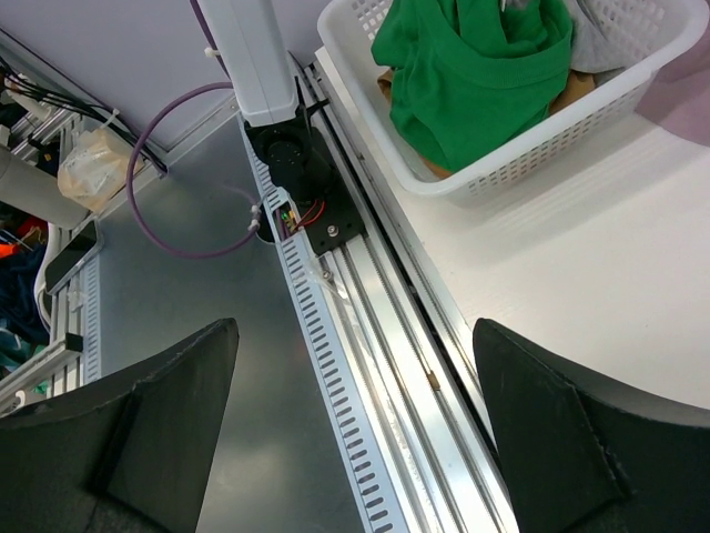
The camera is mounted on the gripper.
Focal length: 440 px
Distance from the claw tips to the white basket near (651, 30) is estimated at 39.7 cm.
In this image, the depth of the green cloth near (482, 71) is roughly 36.6 cm.
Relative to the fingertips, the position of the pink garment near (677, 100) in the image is higher.
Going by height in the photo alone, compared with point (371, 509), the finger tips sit higher.
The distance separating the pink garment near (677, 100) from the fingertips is 42.3 cm.
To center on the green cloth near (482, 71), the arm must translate right.
